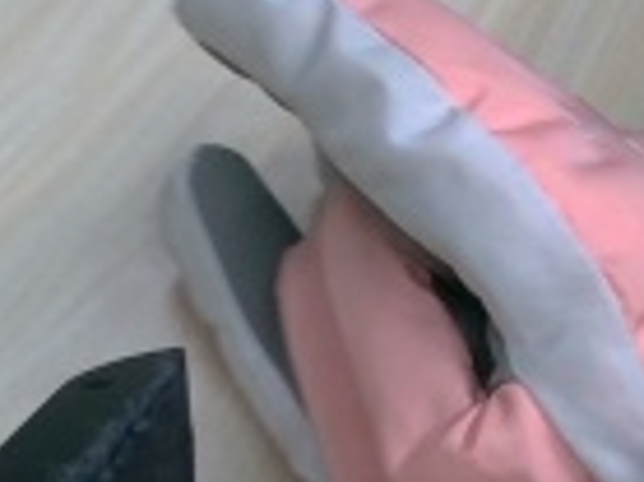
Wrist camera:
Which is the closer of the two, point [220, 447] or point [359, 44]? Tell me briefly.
Closer: point [359, 44]
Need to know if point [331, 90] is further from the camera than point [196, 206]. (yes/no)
No
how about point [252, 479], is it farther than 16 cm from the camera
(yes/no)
Yes
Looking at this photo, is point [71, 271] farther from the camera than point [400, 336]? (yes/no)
Yes
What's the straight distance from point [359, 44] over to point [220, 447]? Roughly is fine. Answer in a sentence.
They're about 9 cm apart.
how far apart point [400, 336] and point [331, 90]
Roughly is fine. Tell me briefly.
4 cm or so.
